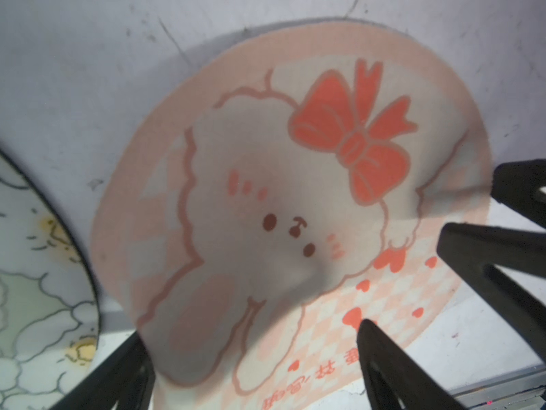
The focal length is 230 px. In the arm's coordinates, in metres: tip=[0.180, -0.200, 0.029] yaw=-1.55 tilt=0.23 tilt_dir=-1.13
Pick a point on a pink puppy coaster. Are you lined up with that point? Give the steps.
Pink puppy coaster: pixel (293, 177)
Going straight down, the gripper lands at: (264, 331)
Error right in the picture ≈ 0.012 m
Error up in the picture ≈ 0.060 m
Picture right, in the arm's axes = (cos(yaw), sin(yaw)) = (cos(-1.55), sin(-1.55)) = (0.021, -1.000)
Picture up, in the arm's axes = (-sin(yaw), cos(yaw)) = (1.000, 0.021)
Move = error right × picture right + error up × picture up = 0.012 × (0.021, -1.000) + 0.060 × (1.000, 0.021) = (0.060, -0.011) m
Target = tip + move = (0.180, -0.200) + (0.060, -0.011) = (0.240, -0.211) m
Length of the move = √(0.060² + (-0.011)²) = 0.061 m
Lined up (within 0.02 m)? 0.061 ≥ 0.02, so no
